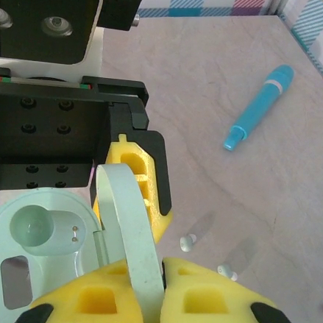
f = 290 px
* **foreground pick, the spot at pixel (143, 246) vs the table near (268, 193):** the spot at pixel (143, 246)
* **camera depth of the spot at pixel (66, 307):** 6 centimeters
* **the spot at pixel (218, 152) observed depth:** 49 centimeters
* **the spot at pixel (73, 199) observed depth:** 10 centimeters
